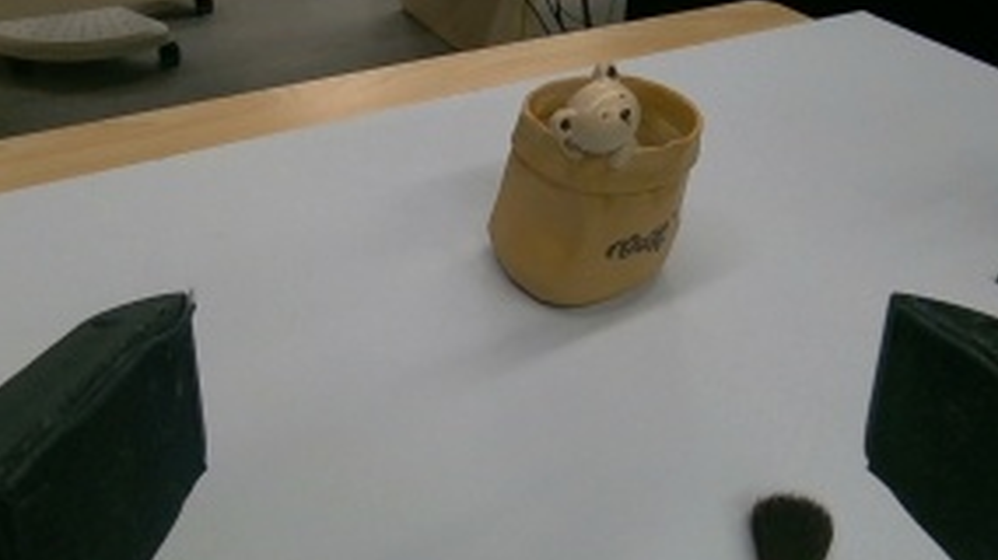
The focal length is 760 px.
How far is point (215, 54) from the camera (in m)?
1.941
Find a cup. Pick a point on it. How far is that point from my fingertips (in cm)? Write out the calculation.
Where the fingertips would meet: pixel (521, 333), depth: about 11.4 cm
Cup: pixel (597, 194), depth: about 29.7 cm
Ahead = object depth - fingertip depth = 29.7 - 11.4 = 18.3 cm
Right of the fingertips: about 4.5 cm
Down from the fingertips: about -4.2 cm
Straight-line distance = sqrt(ahead^2 + right^2 + down^2) = sqrt(18.3^2 + 4.5^2 + (-4.2)^2) = 19.3 cm
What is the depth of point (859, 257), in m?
0.378
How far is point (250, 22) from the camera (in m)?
2.110
